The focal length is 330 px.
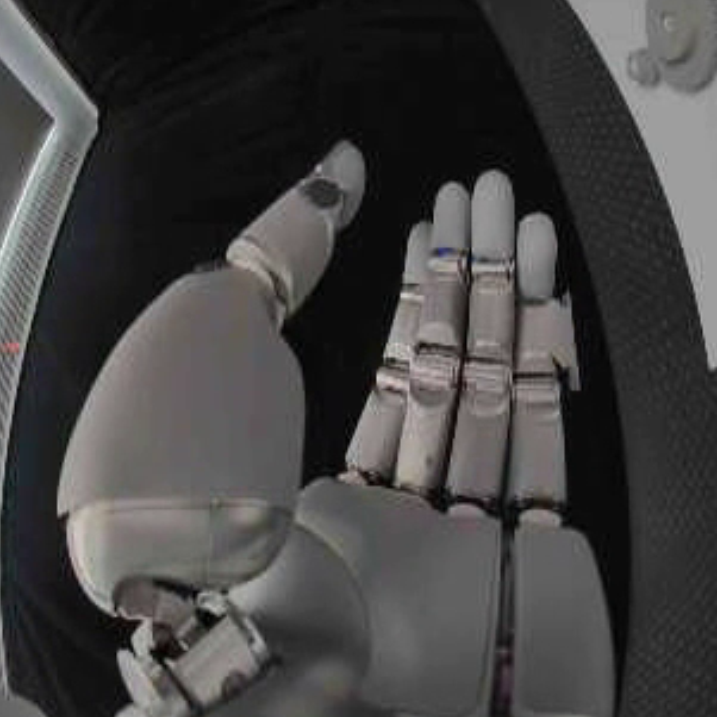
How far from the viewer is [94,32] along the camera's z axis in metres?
0.588

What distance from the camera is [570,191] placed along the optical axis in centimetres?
27.5

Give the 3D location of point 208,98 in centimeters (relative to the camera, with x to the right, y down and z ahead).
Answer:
(-42.4, -58.2, 71.8)

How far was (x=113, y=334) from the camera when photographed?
0.684 metres

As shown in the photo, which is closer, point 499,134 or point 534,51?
point 534,51

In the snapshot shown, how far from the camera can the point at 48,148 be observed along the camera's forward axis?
68.7 centimetres

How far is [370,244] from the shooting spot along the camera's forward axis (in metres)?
0.571

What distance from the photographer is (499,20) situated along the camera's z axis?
0.303 meters

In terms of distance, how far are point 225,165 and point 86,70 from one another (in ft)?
2.669

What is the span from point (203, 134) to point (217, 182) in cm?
16.6

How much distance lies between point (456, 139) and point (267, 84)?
497 millimetres

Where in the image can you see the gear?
(682, 22)

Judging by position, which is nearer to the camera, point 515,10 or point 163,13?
point 515,10

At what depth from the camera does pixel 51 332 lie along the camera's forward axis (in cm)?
75.1

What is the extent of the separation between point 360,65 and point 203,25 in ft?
2.061

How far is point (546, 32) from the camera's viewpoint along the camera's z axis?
0.220 metres

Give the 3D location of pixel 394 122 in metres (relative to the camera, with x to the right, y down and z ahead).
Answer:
(0.079, -0.375, 0.570)

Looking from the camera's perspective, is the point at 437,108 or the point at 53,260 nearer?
the point at 437,108
